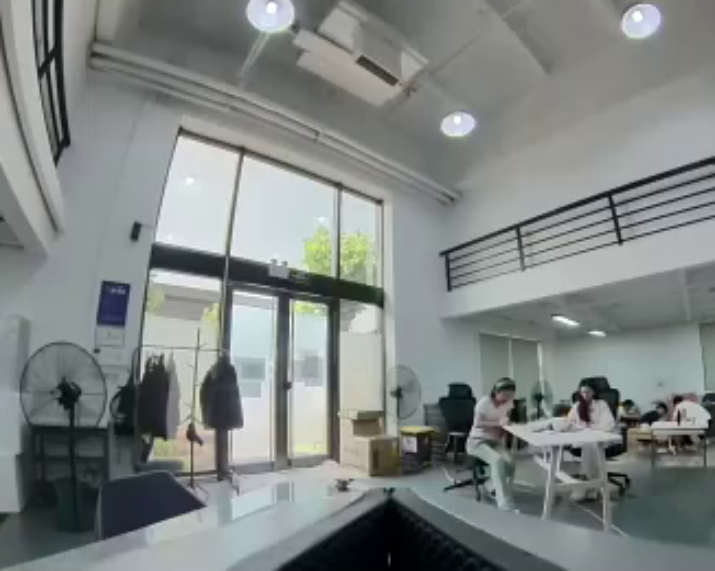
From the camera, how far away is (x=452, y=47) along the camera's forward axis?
448.9 centimetres

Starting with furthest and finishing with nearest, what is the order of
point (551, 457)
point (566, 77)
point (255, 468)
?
point (566, 77), point (255, 468), point (551, 457)

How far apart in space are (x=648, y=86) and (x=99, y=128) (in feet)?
24.058

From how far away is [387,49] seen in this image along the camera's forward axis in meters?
3.832

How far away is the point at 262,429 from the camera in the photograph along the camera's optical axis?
395.7cm

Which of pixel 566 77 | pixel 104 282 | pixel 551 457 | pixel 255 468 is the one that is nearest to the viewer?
pixel 551 457

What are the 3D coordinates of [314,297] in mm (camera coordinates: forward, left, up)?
(4862, 629, -172)

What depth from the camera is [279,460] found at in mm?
3921

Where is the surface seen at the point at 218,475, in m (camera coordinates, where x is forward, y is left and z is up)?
(3.418, 1.694, -2.200)

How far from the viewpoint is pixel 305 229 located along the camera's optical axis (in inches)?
199.92

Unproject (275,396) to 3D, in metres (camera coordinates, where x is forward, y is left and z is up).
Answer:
(4.174, 1.102, -1.442)

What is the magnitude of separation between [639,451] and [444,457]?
3306 mm

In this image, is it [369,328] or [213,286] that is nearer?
[213,286]

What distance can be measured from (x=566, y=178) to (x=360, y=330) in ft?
13.219

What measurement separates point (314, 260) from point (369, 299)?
43.73 inches

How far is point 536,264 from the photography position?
4.724 metres

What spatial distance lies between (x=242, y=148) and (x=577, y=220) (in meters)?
5.017

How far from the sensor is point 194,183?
4.196m

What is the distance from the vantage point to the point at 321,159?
5.172m

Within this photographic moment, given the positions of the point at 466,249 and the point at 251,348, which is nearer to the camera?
the point at 251,348

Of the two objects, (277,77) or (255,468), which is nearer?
(255,468)

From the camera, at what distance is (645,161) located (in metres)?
3.575

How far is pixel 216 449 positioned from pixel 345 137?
4723 millimetres
